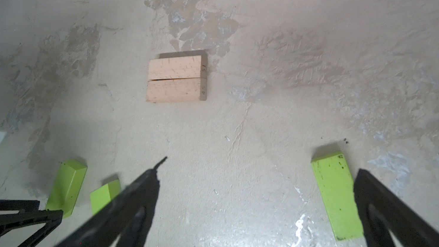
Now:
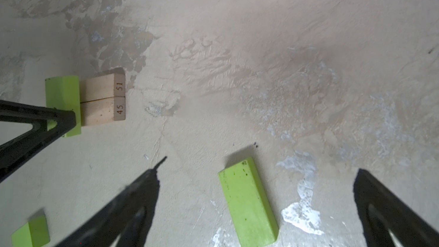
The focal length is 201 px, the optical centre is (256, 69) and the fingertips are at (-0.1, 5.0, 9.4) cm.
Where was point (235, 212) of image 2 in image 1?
[329, 202]
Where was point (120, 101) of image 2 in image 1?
[204, 82]
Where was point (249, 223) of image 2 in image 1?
[343, 213]
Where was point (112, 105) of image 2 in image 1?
[198, 86]
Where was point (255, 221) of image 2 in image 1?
[350, 213]
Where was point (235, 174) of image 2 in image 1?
[330, 166]
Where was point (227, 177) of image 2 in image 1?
[321, 167]
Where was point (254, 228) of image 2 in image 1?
[349, 219]
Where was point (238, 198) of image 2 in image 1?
[333, 189]
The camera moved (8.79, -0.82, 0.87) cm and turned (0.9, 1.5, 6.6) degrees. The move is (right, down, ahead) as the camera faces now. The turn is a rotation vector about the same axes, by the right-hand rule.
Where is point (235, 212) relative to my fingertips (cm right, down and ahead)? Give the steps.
Match in image 1: (329, 202)
Lens distortion: small
Without the rotation = (329, 202) rotated by (-0.9, -1.5, -6.6) degrees = (339, 196)
Parallax in x = 339 - 235 = 104 px
Pixels from centre = 339 - 256 = 83 px
Depth = (focal length · move right - pixels from centre · move ahead) / parallax = (201 · 8.79 - 83 · 0.87) / 104 = (1766.79 - 72.21) / 104 = 1694.58 / 104 = 16.3 cm
Right of the camera ≈ -1.7 cm
Down from the camera ≈ 10.9 cm
Offset = (right, down, depth) - fingertips = (-1.7, 10.9, 16.3) - (-0.1, 5.0, 9.4) = (-1.6, 5.9, 6.9) cm
If I closed now, would that point be between the fingertips? no
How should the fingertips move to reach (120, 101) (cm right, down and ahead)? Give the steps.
Match in image 1: (204, 82)
Lens distortion: small
Without the rotation = (204, 82) rotated by (-0.9, -1.5, -6.6) degrees = (200, 92)
Parallax in x = 200 - 120 = 80 px
Pixels from centre = 200 - 256 = -56 px
Depth = (focal length · move right - pixels from centre · move ahead) / parallax = (201 · 8.79 - (-56) · 0.87) / 80 = (1766.79 - (-48.72)) / 80 = 1815.51 / 80 = 22.7 cm
Right of the camera ≈ -15.3 cm
Down from the camera ≈ 3.3 cm
Offset = (right, down, depth) - fingertips = (-15.3, 3.3, 22.7) - (-0.1, 5.0, 9.4) = (-15.2, -1.7, 13.3) cm
If I closed now, would that point be between the fingertips? no
